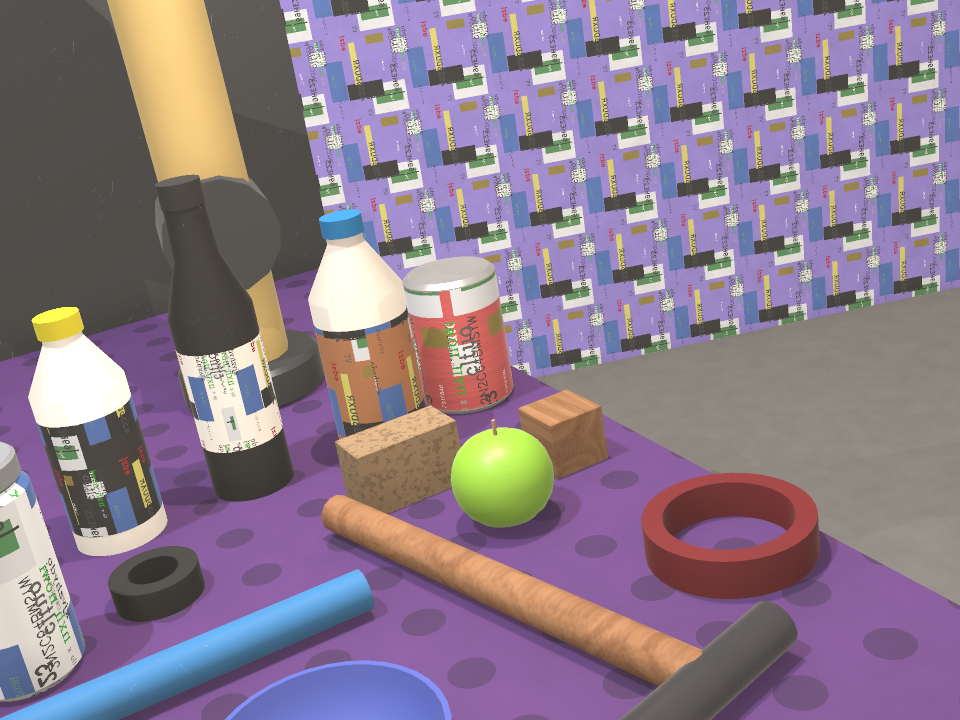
Operator: Estimate depth: the bottle near (221, 354). No need to be exact.
Robot: 79 centimeters
Operator: Compared to the spot at (600, 498), how much farther from the lens is the can near (458, 334)? No need to be exact.
Robot: 13 centimeters
Operator: I need the actual distance from the bottle near (221, 354) to the spot at (627, 303), not the on-screen one. No need to be exact.
Robot: 265 centimeters
Operator: Q: distance between the spot at (8, 173) and the can near (458, 334)? No need to be exact.
Robot: 58 centimeters
Operator: how far away is the spot at (8, 173) from the camera in this shot
No need to be exact.
Robot: 118 centimeters
Operator: How far does the spot at (281, 436) lie from the point of view of this shot? No need to be exact.
Robot: 84 centimeters
Operator: How far is the spot at (897, 241) from me, looking through this camera? No need to be exact.
Robot: 344 centimeters
Operator: Based on this photo, what's the distance between the spot at (600, 498) and the spot at (182, 673)? No need to be exact.
Robot: 29 centimeters
